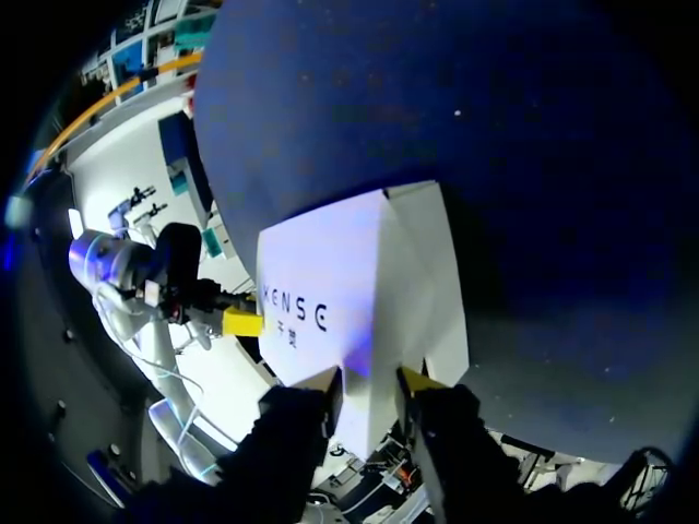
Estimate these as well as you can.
When you look at this photo, can you tell me which of the two, the white box at (350, 284) or the point at (470, 381), is positioned farther away from the camera that took it?
I think the point at (470, 381).
Give the depth of the point at (448, 246) relative to the camera.
About 11.8 centimeters from the camera.
So how far away from us is the point at (213, 116) in this picture?
About 28.9 centimeters from the camera.
Seen from the camera, which is farther off, the point at (245, 173) or the point at (321, 122)?
I'd go with the point at (245, 173).
What depth would a depth sensor at the camera report for the point at (332, 318)?
Its depth is about 11.7 centimeters.
how far the white box at (350, 284) from the point at (470, 381)
My estimate is 14.7 centimeters.
